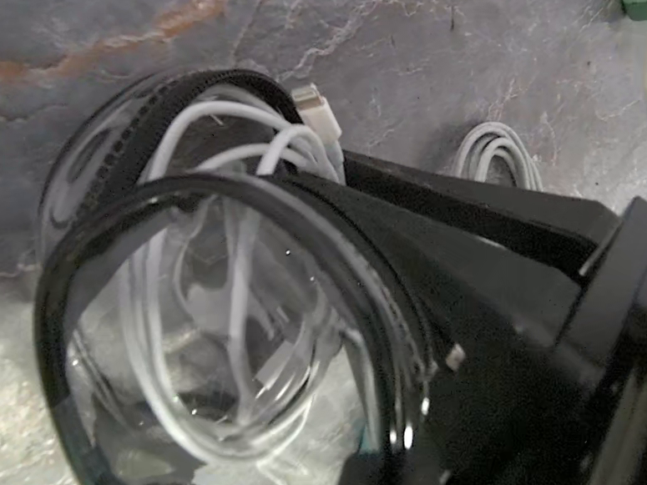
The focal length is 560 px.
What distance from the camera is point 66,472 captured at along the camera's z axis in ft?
0.52

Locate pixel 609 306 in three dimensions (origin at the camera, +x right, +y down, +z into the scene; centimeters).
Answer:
(5.2, 1.1, 10.0)

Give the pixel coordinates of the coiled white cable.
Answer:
[232,298]

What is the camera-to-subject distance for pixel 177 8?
0.14 m

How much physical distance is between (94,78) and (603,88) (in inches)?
10.40

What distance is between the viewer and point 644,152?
34.1cm

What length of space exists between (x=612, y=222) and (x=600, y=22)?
209 mm

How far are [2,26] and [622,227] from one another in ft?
0.46

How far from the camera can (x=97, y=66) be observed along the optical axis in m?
0.14

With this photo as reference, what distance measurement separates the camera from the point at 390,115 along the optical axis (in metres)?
0.20

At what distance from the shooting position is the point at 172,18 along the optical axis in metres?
0.14

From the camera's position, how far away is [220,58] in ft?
0.51

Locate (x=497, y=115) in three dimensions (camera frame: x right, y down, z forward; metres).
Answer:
(0.077, -0.053, 0.239)

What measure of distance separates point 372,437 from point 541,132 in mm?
215

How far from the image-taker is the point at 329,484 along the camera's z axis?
0.14 metres
